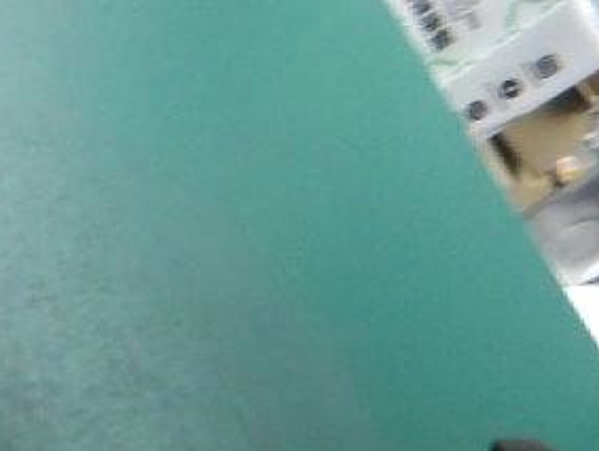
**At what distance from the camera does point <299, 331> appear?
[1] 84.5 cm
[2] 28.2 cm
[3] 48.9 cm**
[3]

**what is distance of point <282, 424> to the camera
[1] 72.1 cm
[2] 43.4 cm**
[2]

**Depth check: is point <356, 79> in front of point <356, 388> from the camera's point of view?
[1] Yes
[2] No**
[2]

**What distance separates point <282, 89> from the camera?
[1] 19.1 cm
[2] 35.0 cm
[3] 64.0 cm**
[3]

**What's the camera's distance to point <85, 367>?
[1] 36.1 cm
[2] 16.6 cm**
[1]

